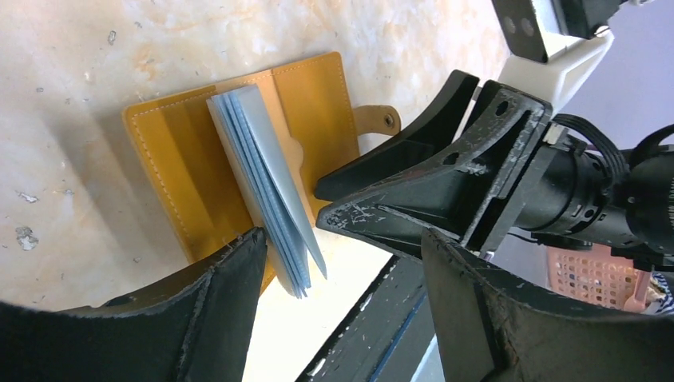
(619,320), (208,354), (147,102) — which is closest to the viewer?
(619,320)

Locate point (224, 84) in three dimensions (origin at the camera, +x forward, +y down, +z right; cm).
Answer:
(18.0, -5.6, -5.9)

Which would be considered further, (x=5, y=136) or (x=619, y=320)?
(x=5, y=136)

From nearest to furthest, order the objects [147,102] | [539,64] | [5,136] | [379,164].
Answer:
1. [5,136]
2. [147,102]
3. [539,64]
4. [379,164]

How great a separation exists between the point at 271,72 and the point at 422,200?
0.368 ft

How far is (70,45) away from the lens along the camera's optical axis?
0.135 meters

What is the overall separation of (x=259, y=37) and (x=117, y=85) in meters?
0.083

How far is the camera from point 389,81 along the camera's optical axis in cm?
29.3

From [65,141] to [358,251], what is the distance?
19.9cm

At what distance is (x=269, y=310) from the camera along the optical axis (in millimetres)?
212

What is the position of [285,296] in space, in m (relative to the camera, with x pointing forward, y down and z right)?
(0.221, 0.068, -0.033)

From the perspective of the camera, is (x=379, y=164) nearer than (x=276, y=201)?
No

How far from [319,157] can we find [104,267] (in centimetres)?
13.1

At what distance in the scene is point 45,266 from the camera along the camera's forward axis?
133 mm

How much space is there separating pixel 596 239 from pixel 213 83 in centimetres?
24.5

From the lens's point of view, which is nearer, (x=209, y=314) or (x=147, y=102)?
(x=209, y=314)

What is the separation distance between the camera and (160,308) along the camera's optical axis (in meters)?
0.068

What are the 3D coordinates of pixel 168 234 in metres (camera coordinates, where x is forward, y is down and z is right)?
(0.166, 0.021, -0.081)

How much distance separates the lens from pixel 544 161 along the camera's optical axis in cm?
17.0

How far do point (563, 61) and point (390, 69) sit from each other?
14.7 centimetres

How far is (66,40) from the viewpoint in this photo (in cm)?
13.4

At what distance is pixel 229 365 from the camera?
0.338ft

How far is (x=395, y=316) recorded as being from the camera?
0.314 meters
